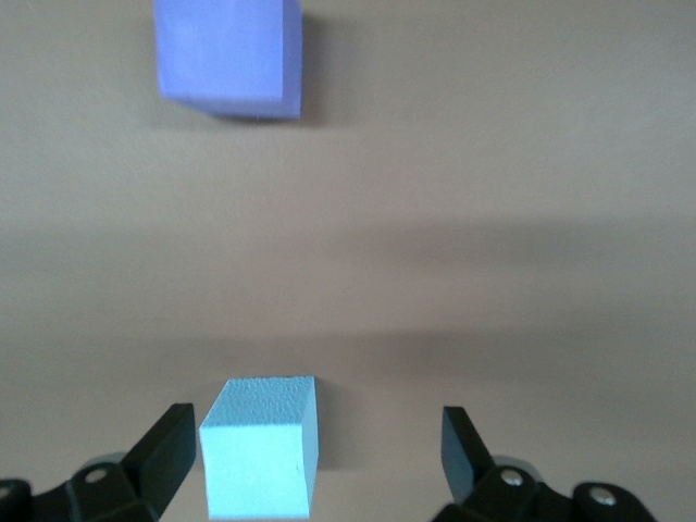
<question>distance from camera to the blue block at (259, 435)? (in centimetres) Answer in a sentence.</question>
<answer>I'd say 22.5 centimetres.</answer>
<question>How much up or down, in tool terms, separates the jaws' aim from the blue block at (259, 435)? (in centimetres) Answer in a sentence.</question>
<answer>I'd say 4.0 centimetres down.</answer>
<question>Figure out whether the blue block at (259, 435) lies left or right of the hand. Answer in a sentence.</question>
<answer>For the blue block at (259, 435), it's left.</answer>
